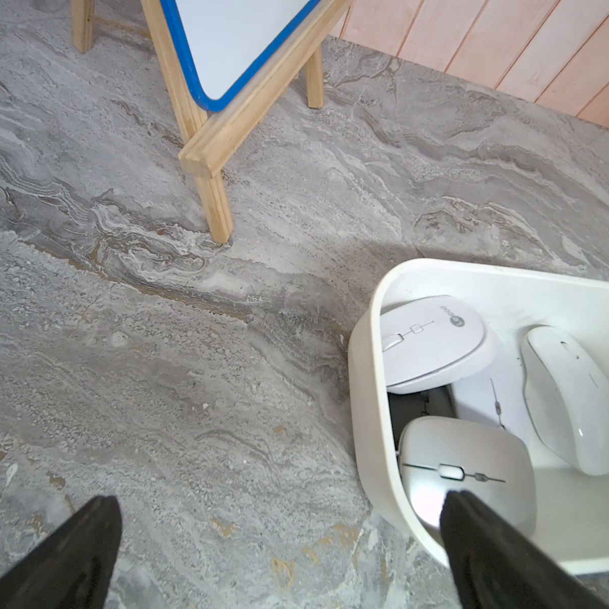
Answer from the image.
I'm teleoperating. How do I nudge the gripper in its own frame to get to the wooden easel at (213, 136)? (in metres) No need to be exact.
left by 0.04 m, up by 0.08 m, forward by 0.15 m

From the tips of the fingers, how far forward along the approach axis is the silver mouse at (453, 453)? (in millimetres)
72 mm

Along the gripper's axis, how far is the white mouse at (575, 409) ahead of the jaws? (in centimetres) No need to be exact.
13 cm

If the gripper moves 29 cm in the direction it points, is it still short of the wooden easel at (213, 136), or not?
no

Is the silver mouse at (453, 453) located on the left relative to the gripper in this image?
no

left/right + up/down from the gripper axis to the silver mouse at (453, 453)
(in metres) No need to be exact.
right by 0.09 m, down by 0.06 m

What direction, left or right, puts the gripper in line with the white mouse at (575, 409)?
right

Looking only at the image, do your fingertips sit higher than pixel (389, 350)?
no

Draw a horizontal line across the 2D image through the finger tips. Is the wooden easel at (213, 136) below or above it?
above

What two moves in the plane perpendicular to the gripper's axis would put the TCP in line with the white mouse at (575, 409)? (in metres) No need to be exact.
right by 0.21 m, down by 0.08 m

